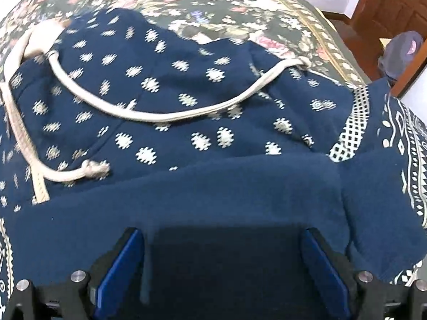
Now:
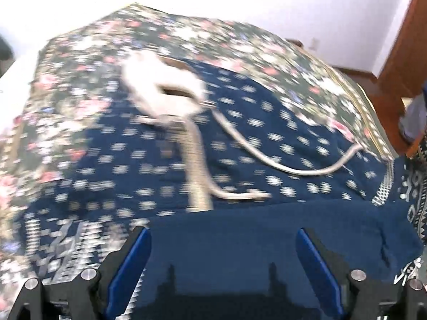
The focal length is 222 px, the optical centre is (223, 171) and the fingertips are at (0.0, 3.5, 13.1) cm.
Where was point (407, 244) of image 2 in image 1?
[404, 240]
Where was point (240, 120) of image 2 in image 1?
[89, 62]
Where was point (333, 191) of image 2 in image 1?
[240, 141]
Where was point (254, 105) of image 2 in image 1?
[112, 37]
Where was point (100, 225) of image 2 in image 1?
out of view
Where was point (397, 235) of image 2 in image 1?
[383, 220]
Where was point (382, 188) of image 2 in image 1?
[350, 126]
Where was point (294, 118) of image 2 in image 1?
[171, 38]
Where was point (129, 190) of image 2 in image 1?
out of view
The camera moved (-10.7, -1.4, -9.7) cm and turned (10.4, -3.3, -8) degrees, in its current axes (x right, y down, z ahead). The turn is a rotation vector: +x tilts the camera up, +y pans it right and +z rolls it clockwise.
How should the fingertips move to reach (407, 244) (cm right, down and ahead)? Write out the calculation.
In image 1: (404, 240)
Lens distortion: too large to triangulate
Estimated depth ≈ 18.2 cm
Right of the camera ≈ 21.7 cm
Down from the camera ≈ 8.7 cm
Offset = (right, down, depth) − fingertips = (21.7, 8.7, 18.2) − (0.0, 3.5, 13.1) = (21.7, 5.2, 5.1) cm
Between the fingers? no
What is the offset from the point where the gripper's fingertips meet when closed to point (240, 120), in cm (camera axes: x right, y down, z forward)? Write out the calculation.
In image 1: (89, 62)
Lens distortion: too large to triangulate
Estimated depth ≈ 25.6 cm
Right of the camera ≈ 2.1 cm
Down from the camera ≈ -6.0 cm
Offset = (right, down, depth) − fingertips = (2.1, -6.0, 25.6) − (0.0, 3.5, 13.1) = (2.1, -9.5, 12.5) cm
Between the fingers? no
